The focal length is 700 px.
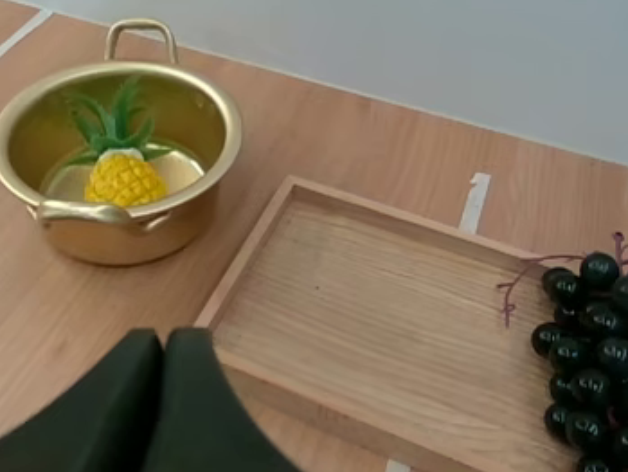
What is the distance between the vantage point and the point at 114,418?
82 millimetres

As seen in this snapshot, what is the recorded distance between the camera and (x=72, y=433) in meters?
0.076

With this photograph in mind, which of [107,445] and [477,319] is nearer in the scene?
[107,445]

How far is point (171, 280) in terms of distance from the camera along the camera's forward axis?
1.505 feet

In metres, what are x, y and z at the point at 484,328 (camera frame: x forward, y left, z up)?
(0.444, -0.103, -0.056)

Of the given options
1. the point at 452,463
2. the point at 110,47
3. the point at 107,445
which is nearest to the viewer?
the point at 107,445

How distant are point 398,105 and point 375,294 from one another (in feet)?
0.708

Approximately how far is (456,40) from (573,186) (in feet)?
0.471

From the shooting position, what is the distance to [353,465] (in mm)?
386

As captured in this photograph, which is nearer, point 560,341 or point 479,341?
point 560,341

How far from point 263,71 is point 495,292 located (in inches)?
11.59

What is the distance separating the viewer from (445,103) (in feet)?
1.941

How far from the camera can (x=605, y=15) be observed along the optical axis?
496mm

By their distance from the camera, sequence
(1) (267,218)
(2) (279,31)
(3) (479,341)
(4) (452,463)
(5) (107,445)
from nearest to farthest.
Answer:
(5) (107,445) < (4) (452,463) < (3) (479,341) < (1) (267,218) < (2) (279,31)

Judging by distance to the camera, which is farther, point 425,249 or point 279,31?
point 279,31

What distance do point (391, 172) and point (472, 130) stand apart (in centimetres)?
9.2

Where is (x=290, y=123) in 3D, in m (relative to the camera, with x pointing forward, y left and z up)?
(0.578, 0.020, 0.094)

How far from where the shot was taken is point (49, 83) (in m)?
0.478

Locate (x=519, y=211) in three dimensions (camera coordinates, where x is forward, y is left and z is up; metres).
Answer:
(0.530, -0.150, 0.019)

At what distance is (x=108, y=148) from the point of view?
0.465m

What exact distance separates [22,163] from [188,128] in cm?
12.4

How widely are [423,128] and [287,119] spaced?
0.114 m

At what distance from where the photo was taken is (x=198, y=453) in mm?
75
